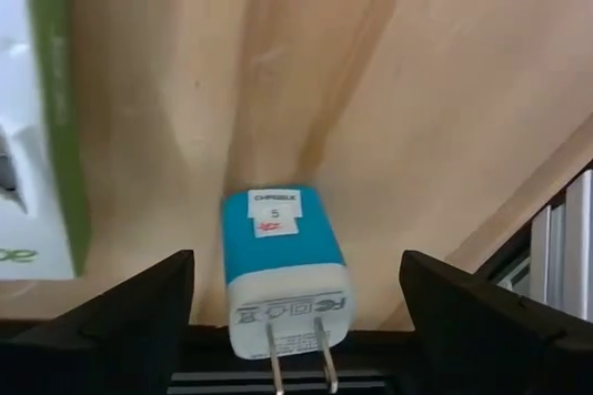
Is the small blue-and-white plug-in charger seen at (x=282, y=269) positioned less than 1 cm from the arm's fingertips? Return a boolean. false
